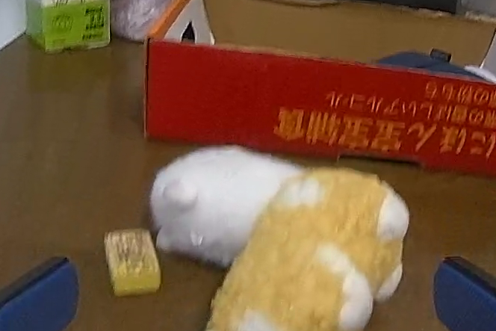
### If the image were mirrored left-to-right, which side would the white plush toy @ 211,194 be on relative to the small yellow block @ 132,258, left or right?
left

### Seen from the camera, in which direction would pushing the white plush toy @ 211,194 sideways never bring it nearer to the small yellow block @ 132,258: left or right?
right

